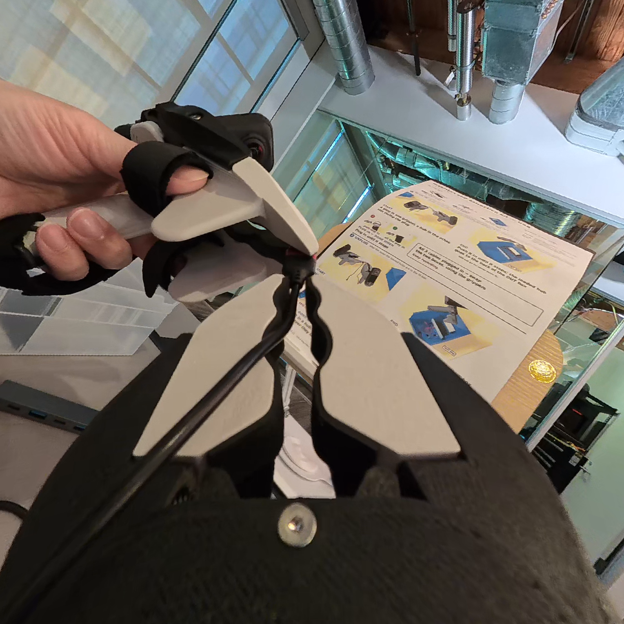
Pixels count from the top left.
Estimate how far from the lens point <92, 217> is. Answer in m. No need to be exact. 0.15 meters.
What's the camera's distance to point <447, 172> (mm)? 3536 millimeters.
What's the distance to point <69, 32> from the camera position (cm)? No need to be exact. 196 centimeters.
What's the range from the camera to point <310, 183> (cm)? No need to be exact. 461 centimeters.
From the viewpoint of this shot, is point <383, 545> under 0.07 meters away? Yes.
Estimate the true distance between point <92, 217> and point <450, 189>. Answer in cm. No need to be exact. 61 centimeters.
